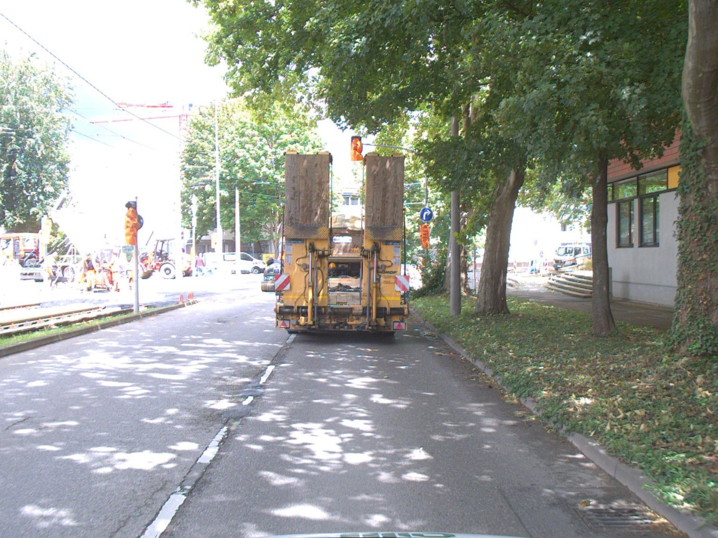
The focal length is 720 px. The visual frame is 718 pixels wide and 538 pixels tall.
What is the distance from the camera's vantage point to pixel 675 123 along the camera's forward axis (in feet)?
27.3

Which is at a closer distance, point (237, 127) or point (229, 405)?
point (229, 405)

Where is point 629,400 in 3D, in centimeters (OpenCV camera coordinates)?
(252, 117, 676)

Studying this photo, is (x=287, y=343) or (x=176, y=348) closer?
(x=176, y=348)

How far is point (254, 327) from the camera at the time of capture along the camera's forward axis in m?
17.3

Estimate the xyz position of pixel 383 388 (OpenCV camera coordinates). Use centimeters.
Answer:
(30, 142, 906)

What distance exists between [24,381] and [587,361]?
7.02 meters

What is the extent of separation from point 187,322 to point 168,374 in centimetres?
816

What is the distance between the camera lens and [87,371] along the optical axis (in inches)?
392

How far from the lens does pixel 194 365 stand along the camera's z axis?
10604 millimetres

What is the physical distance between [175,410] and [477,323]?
29.2 feet

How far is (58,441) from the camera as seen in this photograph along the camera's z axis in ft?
20.0

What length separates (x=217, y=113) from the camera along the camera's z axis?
67.8 metres

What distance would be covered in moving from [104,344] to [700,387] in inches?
392

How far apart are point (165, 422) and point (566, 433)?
376cm

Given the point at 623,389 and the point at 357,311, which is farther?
the point at 357,311

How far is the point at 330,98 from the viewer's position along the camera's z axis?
12.7 metres

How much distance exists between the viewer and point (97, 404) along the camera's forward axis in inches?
303

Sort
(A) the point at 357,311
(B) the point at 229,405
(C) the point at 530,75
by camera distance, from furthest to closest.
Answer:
1. (A) the point at 357,311
2. (C) the point at 530,75
3. (B) the point at 229,405

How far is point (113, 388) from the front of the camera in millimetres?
8660

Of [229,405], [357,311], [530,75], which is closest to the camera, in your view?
[229,405]

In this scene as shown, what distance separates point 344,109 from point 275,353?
419 centimetres

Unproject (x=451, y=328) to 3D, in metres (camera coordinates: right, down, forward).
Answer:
(1.94, 1.19, 15.15)
